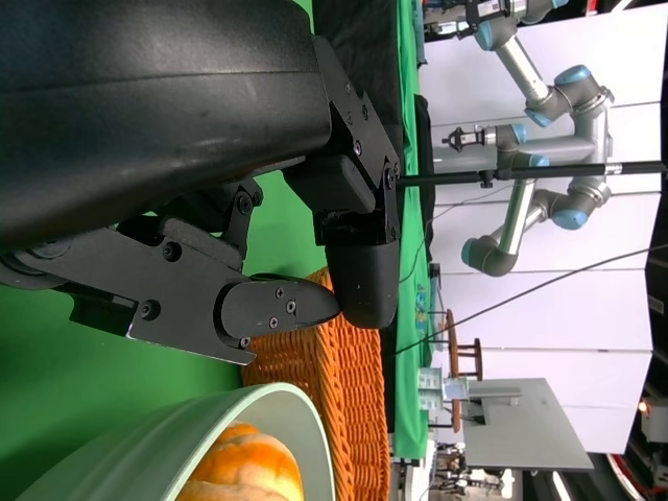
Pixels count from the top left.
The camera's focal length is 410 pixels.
What depth would a depth sensor at the camera report for the point at (x=126, y=399)? Reply in plain English.
The scene depth at the point at (x=126, y=399) is 0.21 m.
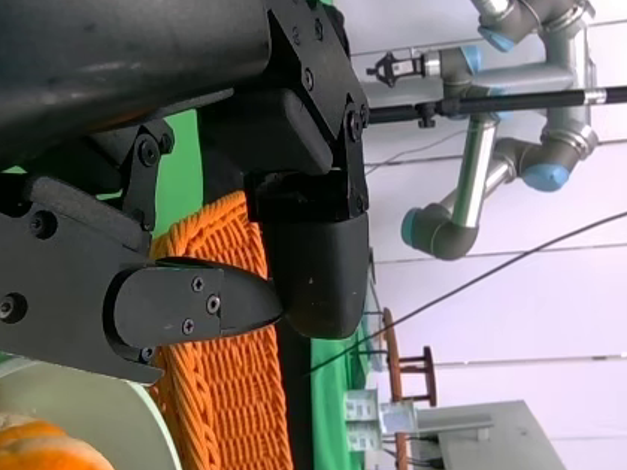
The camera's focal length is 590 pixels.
What depth would a depth sensor at the camera report for the point at (x=24, y=388)? Reply in plain English.
The scene depth at the point at (x=24, y=388) is 0.16 m.
